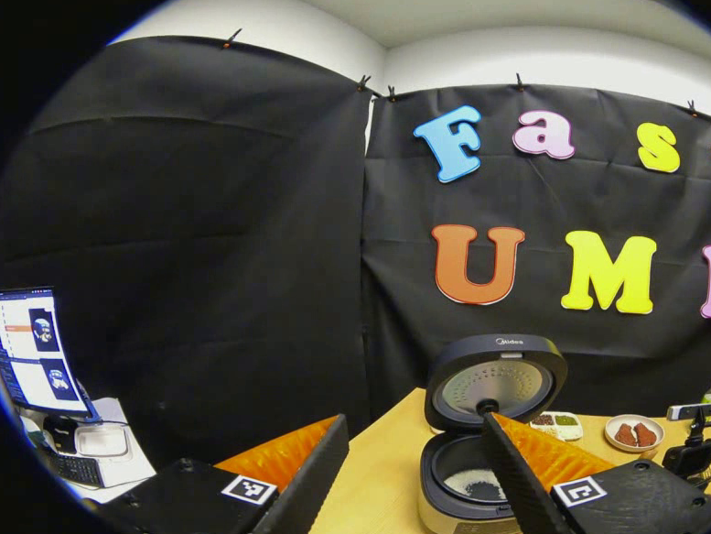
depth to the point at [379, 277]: 42 inches.
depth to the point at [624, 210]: 25 inches.
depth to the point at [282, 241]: 35 inches.
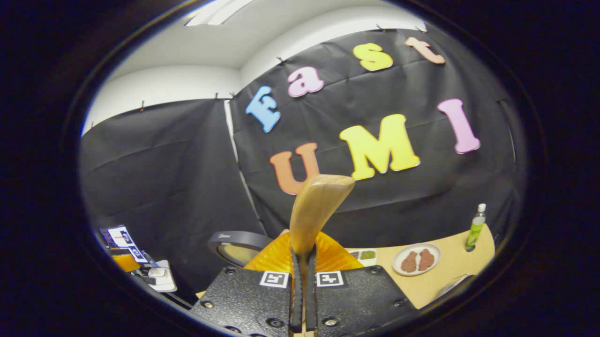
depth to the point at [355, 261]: 3 inches.
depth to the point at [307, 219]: 4 inches.
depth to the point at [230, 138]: 40 inches.
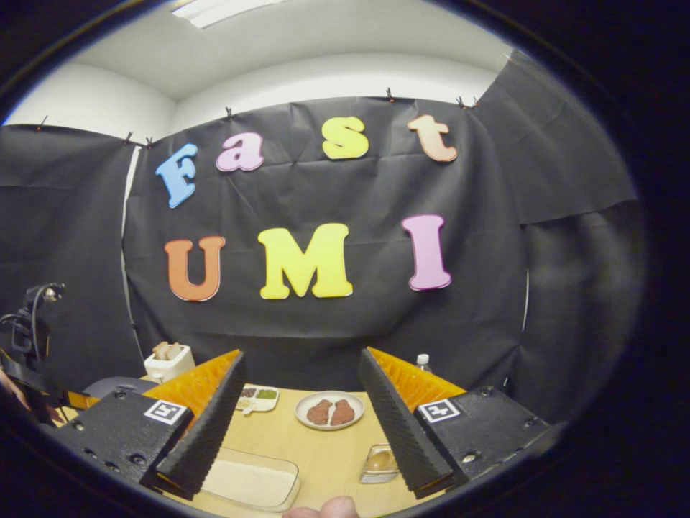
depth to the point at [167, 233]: 31 inches.
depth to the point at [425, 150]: 34 inches.
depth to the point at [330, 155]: 34 inches.
